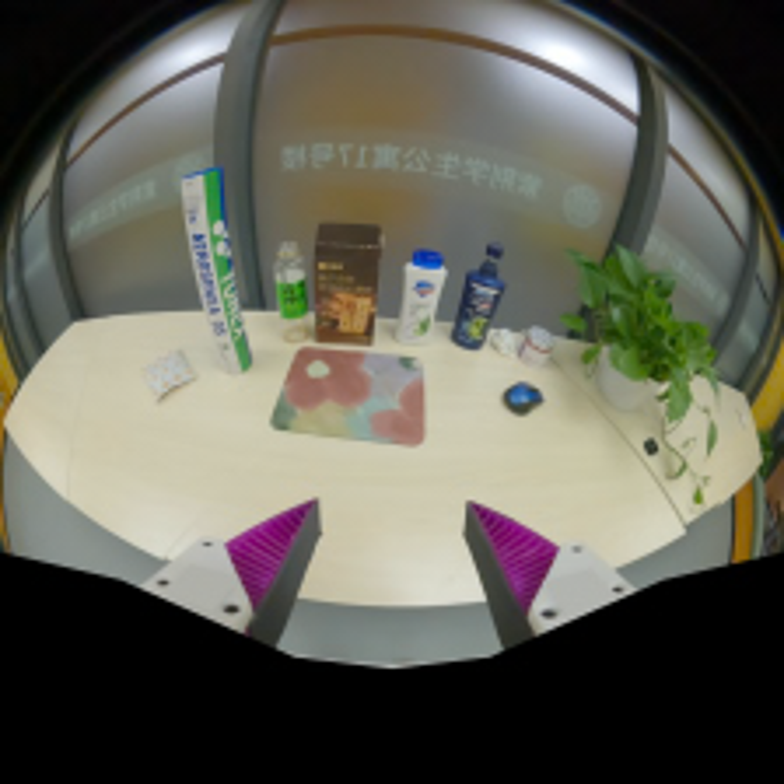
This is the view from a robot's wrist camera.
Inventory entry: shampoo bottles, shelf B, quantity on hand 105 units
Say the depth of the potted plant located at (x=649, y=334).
~44.8 cm.
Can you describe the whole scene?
A wide fisheye view looks over a pale tabletop with a row of items near the back, including a tall tube, several bottles and a brown box. A floral mat lies in the middle, with a computer mouse and a trailing potted plant to the right. Behind the table are frosted glass panels with lettering, and two purple-ribbed gripper fingers reach in from below.
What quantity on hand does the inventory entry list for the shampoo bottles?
105 units
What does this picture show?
It shows a light wood-coloured table holding bottles, a box, a tall tube, a floral mat and a plant, seen past two gripper fingers.
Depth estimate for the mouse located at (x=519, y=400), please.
~53.2 cm.
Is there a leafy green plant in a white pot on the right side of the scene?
Yes, there is.
